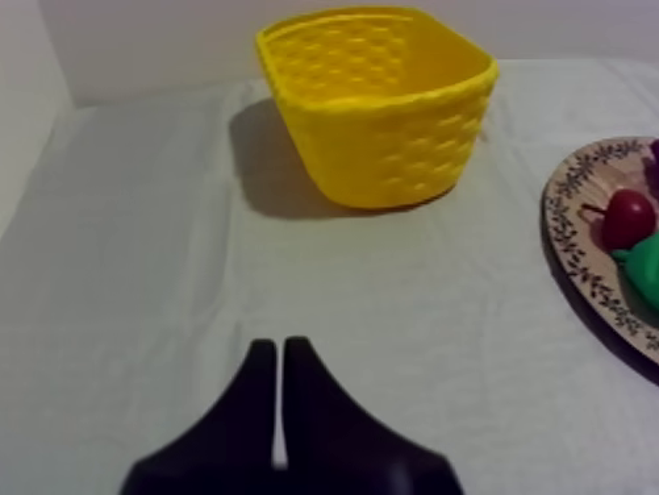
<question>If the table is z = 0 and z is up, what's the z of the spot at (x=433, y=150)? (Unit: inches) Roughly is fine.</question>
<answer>About 2 in</answer>
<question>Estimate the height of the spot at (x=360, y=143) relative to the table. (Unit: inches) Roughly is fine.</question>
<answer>About 3 in</answer>
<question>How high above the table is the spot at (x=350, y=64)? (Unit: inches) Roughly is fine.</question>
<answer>About 2 in</answer>
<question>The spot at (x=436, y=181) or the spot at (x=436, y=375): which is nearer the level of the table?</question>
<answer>The spot at (x=436, y=375)</answer>
